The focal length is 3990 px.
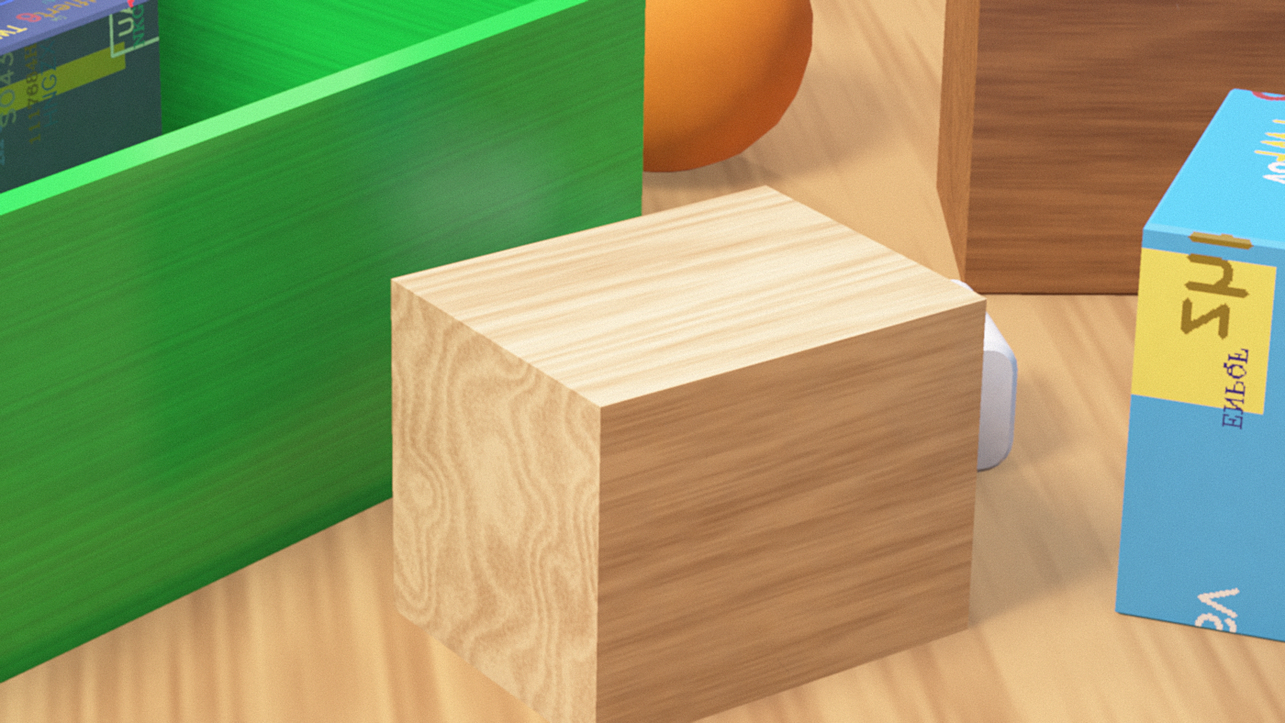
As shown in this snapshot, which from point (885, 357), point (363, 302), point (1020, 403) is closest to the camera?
point (885, 357)

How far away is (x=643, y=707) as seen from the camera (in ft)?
1.93

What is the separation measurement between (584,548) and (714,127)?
21.6 centimetres

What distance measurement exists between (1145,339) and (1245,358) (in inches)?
0.61

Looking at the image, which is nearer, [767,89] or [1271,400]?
[1271,400]

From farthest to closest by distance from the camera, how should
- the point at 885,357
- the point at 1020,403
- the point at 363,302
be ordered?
the point at 1020,403 > the point at 363,302 > the point at 885,357

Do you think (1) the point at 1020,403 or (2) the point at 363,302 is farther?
(1) the point at 1020,403

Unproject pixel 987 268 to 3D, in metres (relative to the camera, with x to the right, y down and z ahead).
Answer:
(0.064, -0.017, 0.744)

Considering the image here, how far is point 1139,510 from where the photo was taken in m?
0.62

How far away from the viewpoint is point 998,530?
0.66m

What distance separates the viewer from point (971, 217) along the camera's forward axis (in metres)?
0.74

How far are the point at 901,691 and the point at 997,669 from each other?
17 mm

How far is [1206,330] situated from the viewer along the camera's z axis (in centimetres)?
60.6

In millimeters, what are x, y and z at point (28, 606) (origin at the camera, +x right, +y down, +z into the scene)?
(-93, 37, 604)

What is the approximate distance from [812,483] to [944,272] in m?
0.17

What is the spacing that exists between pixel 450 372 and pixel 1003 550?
4.20 inches

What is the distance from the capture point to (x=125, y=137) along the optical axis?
685mm

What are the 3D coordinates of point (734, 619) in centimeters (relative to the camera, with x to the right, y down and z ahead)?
(1.4, 3.8, 59.4)

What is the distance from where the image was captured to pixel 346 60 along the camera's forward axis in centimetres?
72.4

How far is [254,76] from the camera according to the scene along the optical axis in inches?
29.19

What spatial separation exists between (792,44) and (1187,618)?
0.641ft

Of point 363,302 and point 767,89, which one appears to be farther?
point 767,89

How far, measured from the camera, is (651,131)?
0.78m
